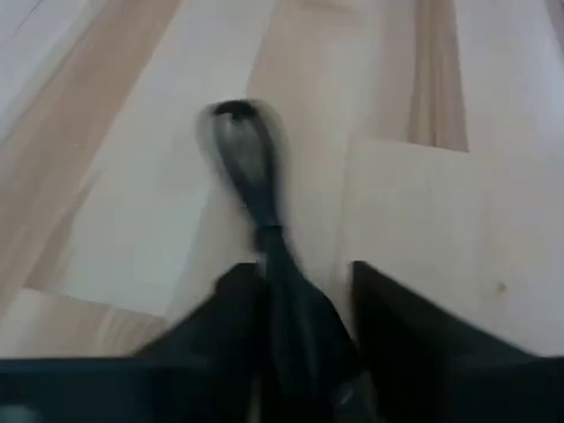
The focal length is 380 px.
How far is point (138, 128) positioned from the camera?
107 mm

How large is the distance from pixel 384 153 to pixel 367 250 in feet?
0.097

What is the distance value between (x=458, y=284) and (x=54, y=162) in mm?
107

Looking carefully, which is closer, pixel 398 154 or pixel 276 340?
pixel 276 340

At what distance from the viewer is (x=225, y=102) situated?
0.113 metres

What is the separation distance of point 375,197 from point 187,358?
0.197 ft

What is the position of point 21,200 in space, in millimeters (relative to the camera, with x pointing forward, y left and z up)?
(95, 67, 3)

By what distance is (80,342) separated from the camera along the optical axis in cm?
7.8

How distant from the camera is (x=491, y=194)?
9.8cm

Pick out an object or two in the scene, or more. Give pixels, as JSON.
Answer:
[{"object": "black cable", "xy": [244, 153]}]

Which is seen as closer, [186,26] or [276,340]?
[276,340]

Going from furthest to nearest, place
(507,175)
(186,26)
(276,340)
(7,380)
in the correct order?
(186,26)
(507,175)
(276,340)
(7,380)

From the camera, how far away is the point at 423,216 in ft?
0.306

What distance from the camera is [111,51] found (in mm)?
125

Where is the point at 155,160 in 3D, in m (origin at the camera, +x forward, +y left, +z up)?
(0.102, 0.034, 0.014)

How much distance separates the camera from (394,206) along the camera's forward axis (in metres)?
0.095

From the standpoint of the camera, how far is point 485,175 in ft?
0.330

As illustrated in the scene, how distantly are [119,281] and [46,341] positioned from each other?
0.019 m
